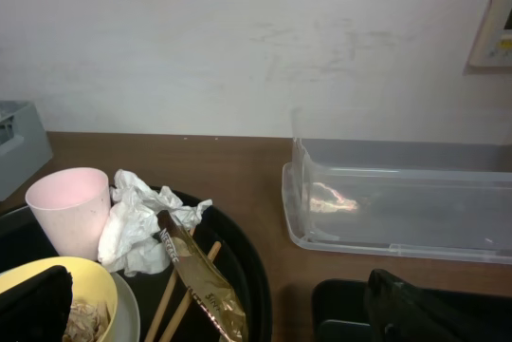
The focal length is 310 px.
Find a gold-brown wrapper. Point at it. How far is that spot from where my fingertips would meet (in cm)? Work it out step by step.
Where the fingertips would meet: at (215, 283), depth: about 9.5 cm
Gold-brown wrapper: at (213, 294), depth: about 26.2 cm
Ahead = object depth - fingertip depth = 26.2 - 9.5 = 16.7 cm
Right of the fingertips: about -0.2 cm
Down from the fingertips: about 7.1 cm
Straight-line distance = sqrt(ahead^2 + right^2 + down^2) = sqrt(16.7^2 + (-0.2)^2 + 7.1^2) = 18.1 cm
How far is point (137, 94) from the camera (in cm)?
61.5
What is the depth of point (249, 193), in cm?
44.7
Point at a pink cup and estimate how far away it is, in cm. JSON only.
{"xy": [68, 196], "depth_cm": 33.4}
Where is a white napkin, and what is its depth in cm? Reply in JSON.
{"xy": [131, 251], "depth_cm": 31.3}
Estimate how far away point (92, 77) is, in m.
0.609
